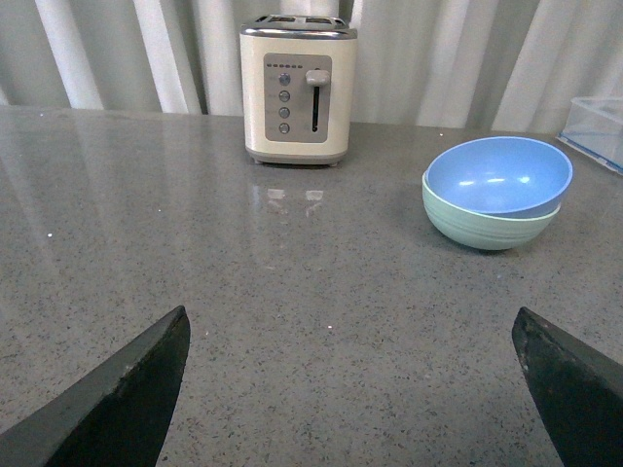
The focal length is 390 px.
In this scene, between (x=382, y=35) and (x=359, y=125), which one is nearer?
(x=382, y=35)

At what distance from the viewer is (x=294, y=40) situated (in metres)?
0.463

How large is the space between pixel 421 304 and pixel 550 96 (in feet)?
2.153

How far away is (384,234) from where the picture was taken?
427 mm

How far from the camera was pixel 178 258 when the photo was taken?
37.3 centimetres

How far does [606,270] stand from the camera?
0.387 meters

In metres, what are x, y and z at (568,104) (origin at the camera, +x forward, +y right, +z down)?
(0.757, 0.507, -0.265)

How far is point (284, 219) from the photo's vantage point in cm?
44.7

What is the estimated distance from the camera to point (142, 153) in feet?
1.972

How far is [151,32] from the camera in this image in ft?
2.215

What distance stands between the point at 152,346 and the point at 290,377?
0.193 meters

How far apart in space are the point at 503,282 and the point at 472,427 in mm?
171

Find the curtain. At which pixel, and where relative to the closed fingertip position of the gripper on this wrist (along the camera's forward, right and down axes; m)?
(147, 53), offset (0.612, -0.312, -0.365)

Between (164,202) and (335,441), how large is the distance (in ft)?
1.149

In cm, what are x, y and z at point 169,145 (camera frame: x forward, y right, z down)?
(63.1, -23.0, -15.3)

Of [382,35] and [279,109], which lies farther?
[382,35]

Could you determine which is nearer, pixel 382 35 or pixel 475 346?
pixel 475 346

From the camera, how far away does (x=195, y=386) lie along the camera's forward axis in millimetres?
249
